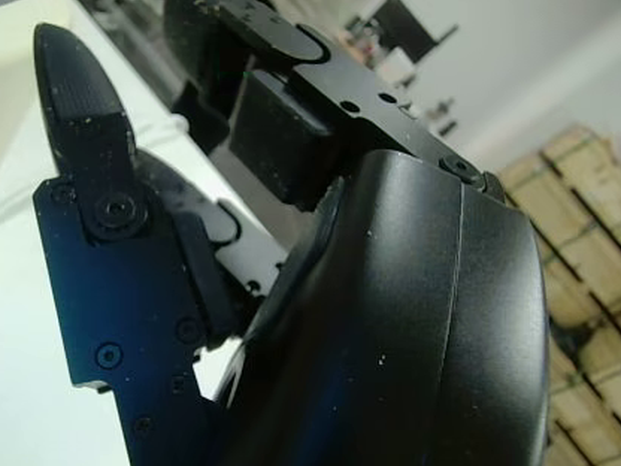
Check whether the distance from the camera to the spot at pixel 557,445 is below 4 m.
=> yes
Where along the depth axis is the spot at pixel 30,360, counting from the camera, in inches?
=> 9.8
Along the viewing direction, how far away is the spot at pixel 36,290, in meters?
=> 0.284
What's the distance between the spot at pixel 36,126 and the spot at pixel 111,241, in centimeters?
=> 39.9
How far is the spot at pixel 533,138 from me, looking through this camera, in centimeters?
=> 313.1
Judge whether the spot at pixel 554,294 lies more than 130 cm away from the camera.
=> yes
